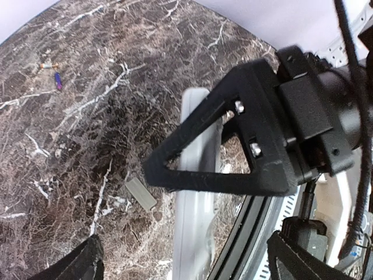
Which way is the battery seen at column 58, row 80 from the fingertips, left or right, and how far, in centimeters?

From here, 25.2cm to the left.

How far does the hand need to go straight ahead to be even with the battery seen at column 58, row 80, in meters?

It's 0.293m.

